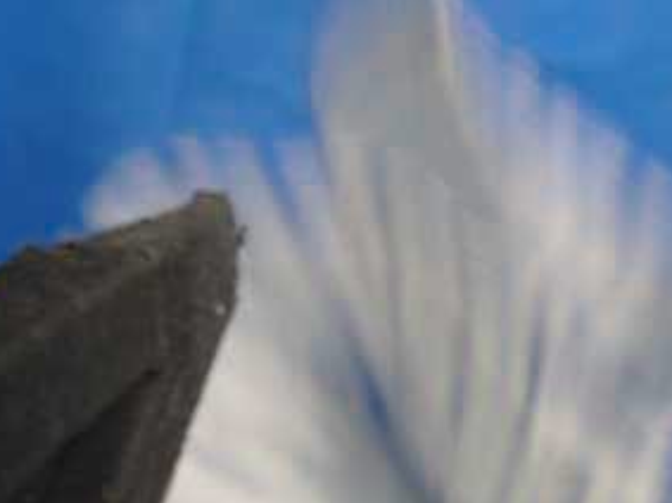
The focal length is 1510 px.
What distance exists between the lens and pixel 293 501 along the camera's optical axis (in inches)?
19.37

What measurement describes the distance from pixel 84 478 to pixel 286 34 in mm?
439

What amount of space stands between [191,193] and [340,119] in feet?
0.196

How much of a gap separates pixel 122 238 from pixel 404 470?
0.356 m

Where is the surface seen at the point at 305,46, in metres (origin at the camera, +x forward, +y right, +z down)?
(0.564, -0.012, -0.077)

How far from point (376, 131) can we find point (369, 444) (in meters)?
0.117

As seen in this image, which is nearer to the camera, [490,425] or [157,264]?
[157,264]

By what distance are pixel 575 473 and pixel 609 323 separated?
53 mm

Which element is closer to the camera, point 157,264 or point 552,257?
point 157,264

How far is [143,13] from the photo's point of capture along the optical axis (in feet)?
1.905

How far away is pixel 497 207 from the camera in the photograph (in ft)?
1.731

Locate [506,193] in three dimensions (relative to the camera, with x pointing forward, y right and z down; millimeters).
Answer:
(530, 60, -20)

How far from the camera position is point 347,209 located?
535 millimetres

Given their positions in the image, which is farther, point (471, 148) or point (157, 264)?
point (471, 148)

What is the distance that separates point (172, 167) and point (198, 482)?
120 mm

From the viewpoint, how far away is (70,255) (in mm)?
141

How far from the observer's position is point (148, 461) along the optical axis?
0.474 ft

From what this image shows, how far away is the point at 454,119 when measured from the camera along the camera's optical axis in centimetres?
54.4

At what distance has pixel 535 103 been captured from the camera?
543 millimetres

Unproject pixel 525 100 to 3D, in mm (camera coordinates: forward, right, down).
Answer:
(544, 69, -55)

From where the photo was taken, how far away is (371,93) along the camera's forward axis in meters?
0.553
